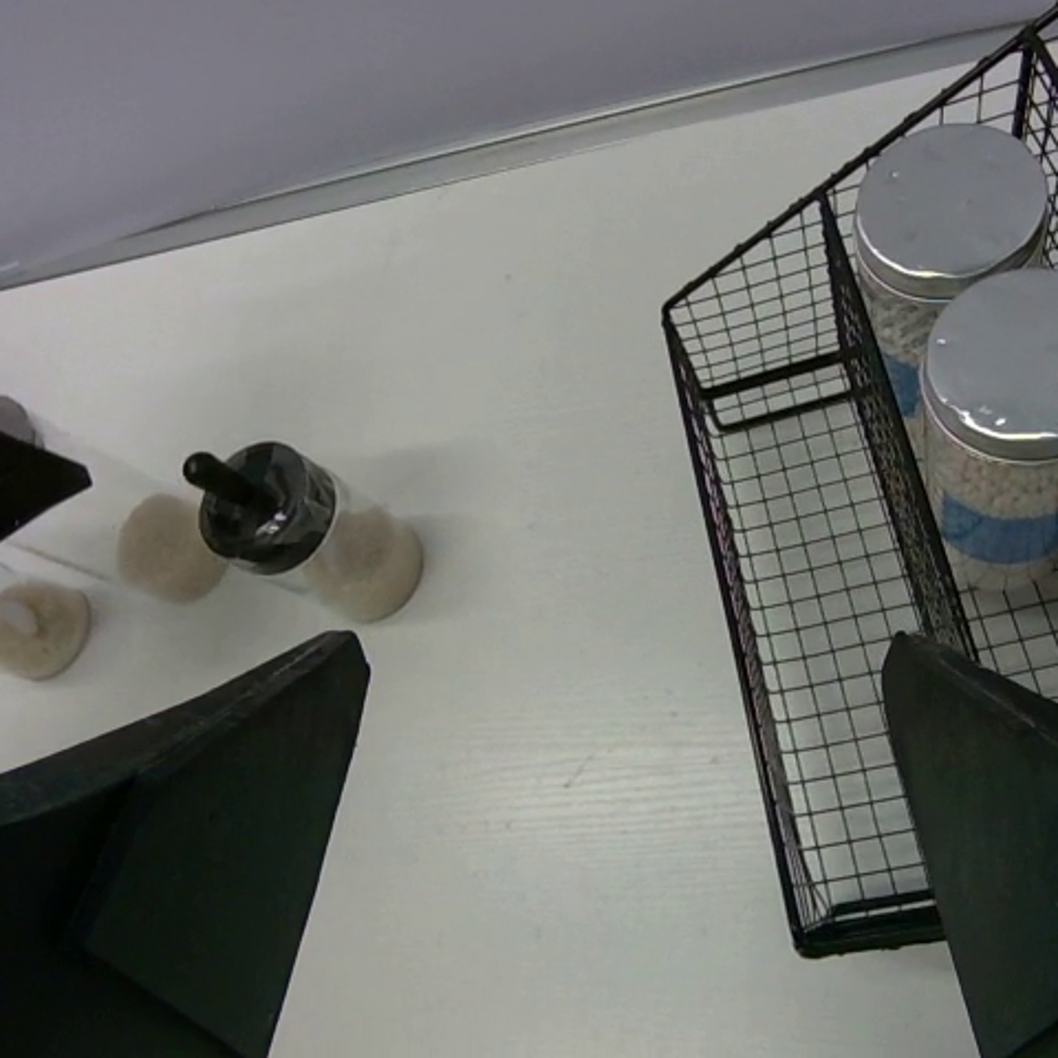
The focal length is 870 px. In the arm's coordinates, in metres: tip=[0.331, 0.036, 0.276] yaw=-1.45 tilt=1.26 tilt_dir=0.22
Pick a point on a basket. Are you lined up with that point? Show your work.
Basket: pixel (829, 556)
Where the gripper would land if it went straight down: (788, 784)
Gap right in the picture ≈ 0.022 m
Gap up in the picture ≈ 0.112 m
Picture right, in the arm's axes = (cos(yaw), sin(yaw)) = (cos(-1.45), sin(-1.45)) = (0.121, -0.993)
Picture up, in the arm's axes = (-sin(yaw), cos(yaw)) = (0.993, 0.121)
Move = gap right * picture right + gap up * picture up = 0.022 * (0.121, -0.993) + 0.112 * (0.993, 0.121) = (0.114, -0.008) m
Goal = tip + move = (0.331, 0.036) + (0.114, -0.008) = (0.445, 0.028) m
Length of the move = sqrt(0.114^2 + (-0.008)^2) = 0.114 m
Lined up (within 0.02 m)? 0.114 >= 0.02, so no
